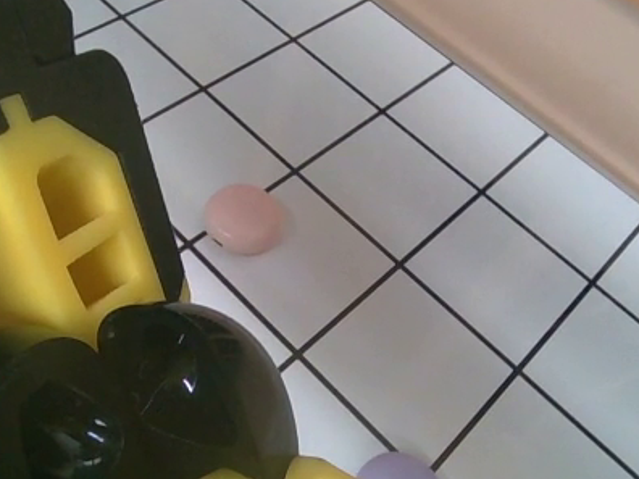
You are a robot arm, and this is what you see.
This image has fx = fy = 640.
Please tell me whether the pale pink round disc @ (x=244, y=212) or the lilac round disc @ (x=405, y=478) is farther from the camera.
The pale pink round disc is deeper.
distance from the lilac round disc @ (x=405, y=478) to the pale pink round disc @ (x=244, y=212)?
Looks like 18.7 cm.
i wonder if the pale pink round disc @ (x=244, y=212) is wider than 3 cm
Yes.
